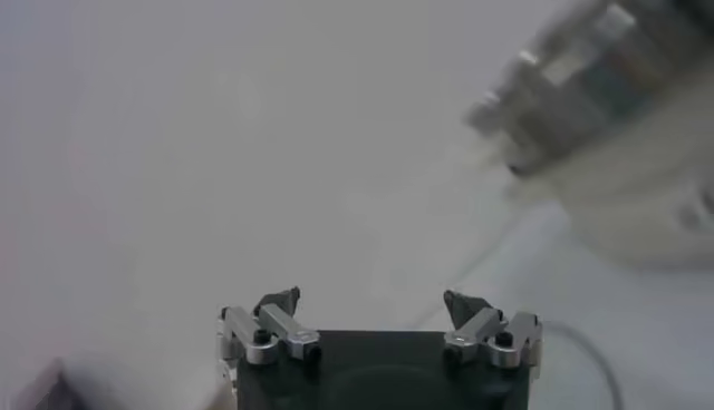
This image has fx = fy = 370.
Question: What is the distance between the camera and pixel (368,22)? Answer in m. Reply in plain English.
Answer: The estimated depth of pixel (368,22) from the camera is 0.500 metres.

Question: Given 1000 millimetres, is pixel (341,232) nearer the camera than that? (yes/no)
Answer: Yes.

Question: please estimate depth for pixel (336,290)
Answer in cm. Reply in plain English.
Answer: The z-distance from the camera to pixel (336,290) is 57.6 centimetres.

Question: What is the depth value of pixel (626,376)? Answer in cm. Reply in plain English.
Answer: The distance from the camera to pixel (626,376) is 27.2 centimetres.

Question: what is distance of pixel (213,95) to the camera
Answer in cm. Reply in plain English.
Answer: Relative to the camera, pixel (213,95) sits at a depth of 51.9 centimetres.

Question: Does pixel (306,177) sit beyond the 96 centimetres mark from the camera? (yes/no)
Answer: No.

